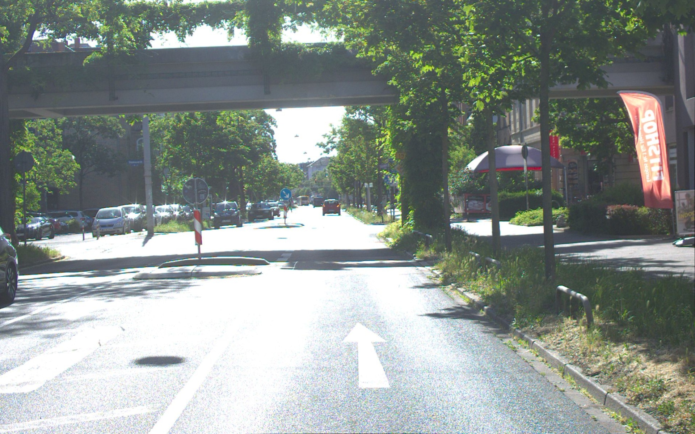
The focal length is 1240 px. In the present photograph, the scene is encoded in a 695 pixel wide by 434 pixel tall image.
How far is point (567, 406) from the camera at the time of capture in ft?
29.7

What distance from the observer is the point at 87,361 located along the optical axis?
1167 cm

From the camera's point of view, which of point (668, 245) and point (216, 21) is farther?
point (216, 21)

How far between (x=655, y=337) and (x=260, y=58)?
1136 inches

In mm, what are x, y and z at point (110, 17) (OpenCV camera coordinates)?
(-7435, -6120, 39217)

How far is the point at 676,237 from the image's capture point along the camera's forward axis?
28837mm

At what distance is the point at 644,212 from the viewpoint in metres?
29.6

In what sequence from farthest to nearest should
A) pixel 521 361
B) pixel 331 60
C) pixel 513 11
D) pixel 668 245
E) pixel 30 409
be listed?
pixel 331 60 > pixel 668 245 > pixel 513 11 > pixel 521 361 > pixel 30 409

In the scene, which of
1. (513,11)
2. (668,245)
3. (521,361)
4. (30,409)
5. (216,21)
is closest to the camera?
(30,409)

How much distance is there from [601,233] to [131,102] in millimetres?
15367

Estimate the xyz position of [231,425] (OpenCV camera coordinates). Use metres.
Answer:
(-0.77, 1.43, 8.37)

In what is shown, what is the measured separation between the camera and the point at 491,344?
12.7 meters

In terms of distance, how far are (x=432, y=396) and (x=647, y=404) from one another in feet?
6.30

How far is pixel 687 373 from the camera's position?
875 centimetres

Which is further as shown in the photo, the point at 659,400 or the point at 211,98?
the point at 211,98

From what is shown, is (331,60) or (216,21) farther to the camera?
(216,21)

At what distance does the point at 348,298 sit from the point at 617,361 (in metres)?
8.73

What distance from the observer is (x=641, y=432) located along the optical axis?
7.86 meters

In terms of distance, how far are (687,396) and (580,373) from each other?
6.58ft

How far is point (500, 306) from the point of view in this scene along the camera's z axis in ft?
51.8

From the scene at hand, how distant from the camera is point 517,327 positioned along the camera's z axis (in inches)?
535

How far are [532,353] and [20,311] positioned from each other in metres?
8.72

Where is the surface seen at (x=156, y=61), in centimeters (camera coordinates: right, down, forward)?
(-585, -466, 3854)
